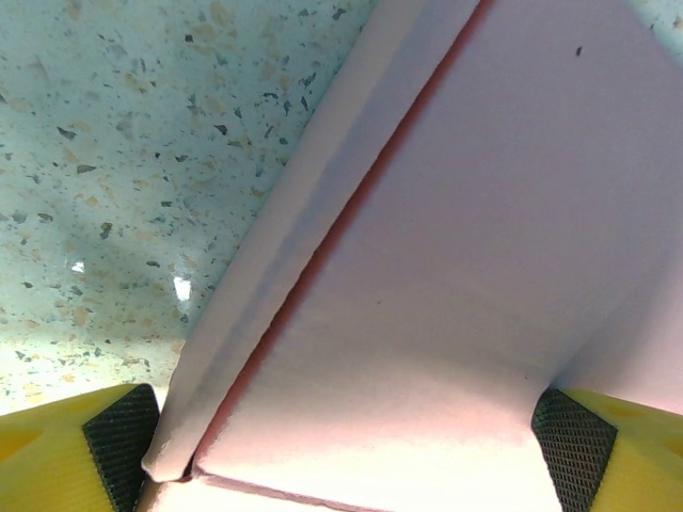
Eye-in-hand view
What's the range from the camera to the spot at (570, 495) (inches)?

3.3 inches

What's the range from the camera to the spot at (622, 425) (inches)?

2.8 inches

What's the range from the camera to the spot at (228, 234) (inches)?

4.0 inches

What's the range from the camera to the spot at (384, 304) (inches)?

3.0 inches

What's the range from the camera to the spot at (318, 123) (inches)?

3.3 inches

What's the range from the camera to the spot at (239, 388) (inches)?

2.9 inches

